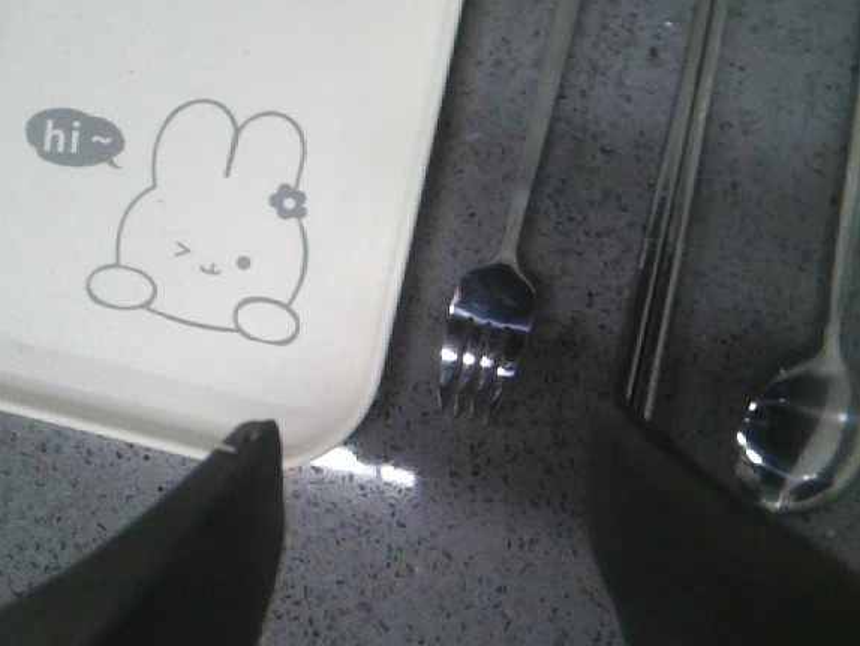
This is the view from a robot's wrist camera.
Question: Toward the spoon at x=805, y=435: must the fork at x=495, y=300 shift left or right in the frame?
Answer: Right

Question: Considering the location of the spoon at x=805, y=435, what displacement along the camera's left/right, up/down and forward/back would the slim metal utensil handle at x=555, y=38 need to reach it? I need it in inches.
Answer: Right by 2.8 inches, down by 4.8 inches and back by 0.6 inches

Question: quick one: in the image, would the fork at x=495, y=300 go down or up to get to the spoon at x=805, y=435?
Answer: Down

